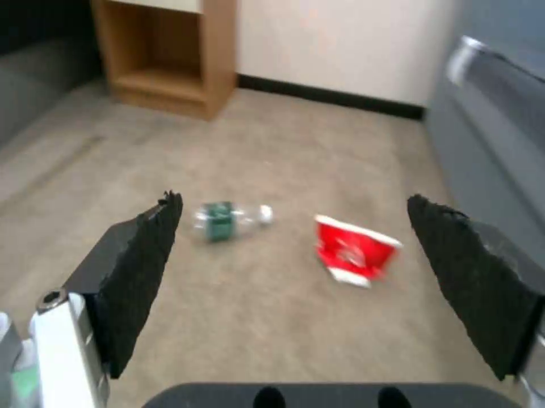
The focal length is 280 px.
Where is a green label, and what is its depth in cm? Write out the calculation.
Location: (220, 227)
Edges: (207, 222), (233, 221)
Size in pixels = √((233 − 207)² + (222 − 221)²) = 26 px
Real size ≈ 5.5 cm
Distance from the camera = focal length × real size ÷ size in pixels = 280 × 5.5 ÷ 26 = 59.2 cm
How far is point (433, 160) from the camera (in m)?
0.942
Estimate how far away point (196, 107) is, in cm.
100.3
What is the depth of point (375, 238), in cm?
53.7
